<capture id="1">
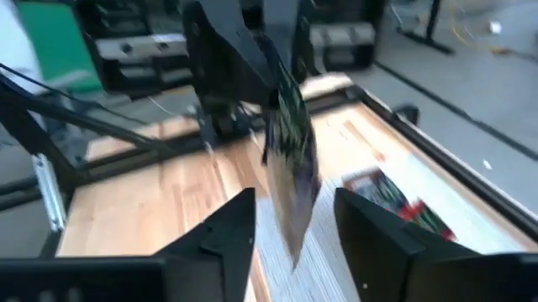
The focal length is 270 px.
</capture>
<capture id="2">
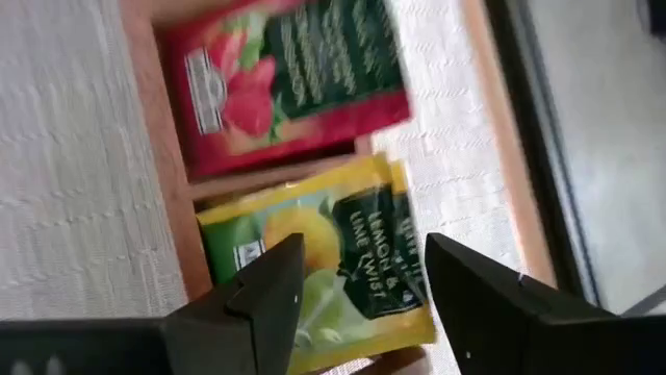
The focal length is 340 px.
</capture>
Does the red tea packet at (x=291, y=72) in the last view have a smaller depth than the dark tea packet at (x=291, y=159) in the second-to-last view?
no
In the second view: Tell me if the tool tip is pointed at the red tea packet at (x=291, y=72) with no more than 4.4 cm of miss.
no
